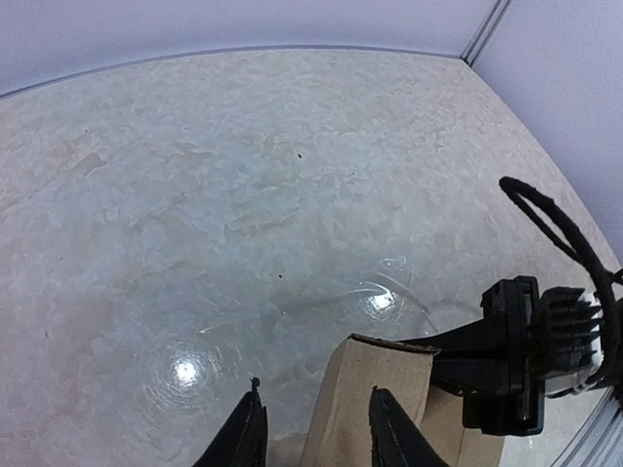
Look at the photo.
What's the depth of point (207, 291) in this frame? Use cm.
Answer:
28.6
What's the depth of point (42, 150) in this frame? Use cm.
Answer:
31.2
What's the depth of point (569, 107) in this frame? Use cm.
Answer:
55.8
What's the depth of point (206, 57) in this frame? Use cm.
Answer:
46.0
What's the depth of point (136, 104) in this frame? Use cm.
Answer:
37.9
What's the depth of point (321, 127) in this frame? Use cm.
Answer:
42.9
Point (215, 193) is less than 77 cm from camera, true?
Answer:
yep
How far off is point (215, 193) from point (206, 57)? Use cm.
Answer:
26.5
